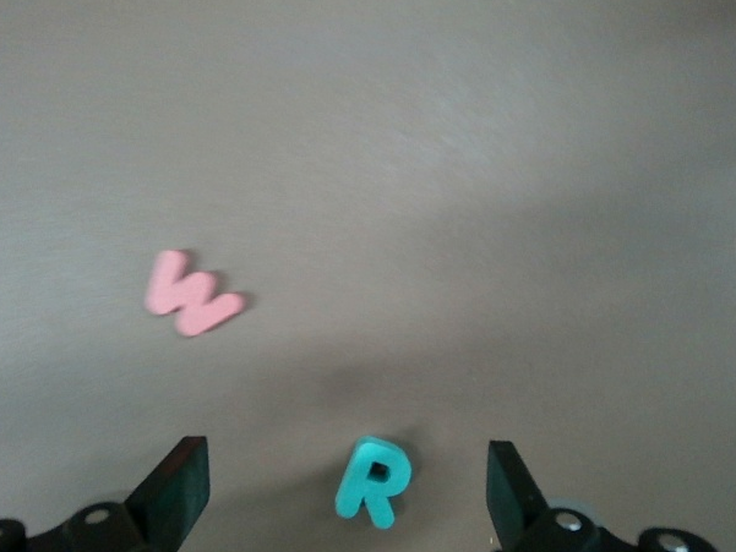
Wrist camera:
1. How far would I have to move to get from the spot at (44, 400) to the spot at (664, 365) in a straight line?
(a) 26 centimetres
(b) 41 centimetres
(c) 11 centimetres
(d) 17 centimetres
(a) 26 centimetres
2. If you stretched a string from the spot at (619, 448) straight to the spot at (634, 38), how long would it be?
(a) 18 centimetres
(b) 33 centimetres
(a) 18 centimetres
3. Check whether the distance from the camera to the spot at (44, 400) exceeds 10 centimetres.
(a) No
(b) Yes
(b) Yes
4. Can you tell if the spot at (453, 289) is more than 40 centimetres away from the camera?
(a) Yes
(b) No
(b) No
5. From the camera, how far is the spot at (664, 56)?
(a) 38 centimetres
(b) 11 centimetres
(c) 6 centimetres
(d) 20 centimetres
(d) 20 centimetres
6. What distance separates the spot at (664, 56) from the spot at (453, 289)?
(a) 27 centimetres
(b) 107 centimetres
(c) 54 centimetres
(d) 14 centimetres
(d) 14 centimetres
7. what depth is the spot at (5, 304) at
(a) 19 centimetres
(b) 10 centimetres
(a) 19 centimetres
